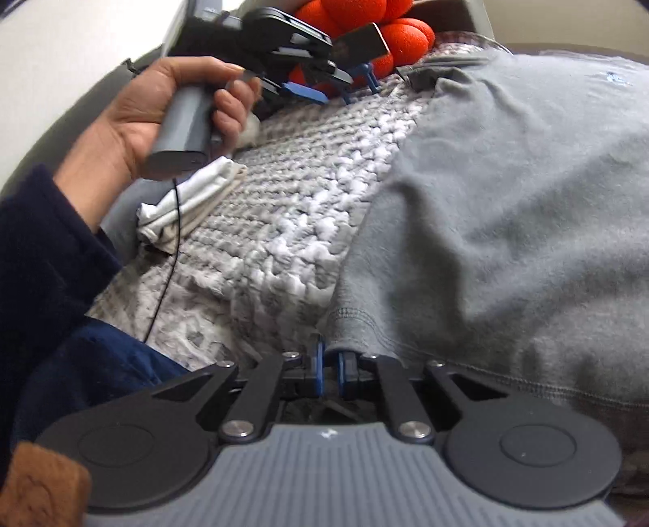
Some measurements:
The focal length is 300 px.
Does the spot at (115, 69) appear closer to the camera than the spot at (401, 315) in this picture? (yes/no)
no
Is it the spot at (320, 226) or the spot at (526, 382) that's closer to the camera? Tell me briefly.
Closer: the spot at (526, 382)
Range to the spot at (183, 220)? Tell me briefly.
The camera is 39.5 centimetres from the spot at (183, 220).
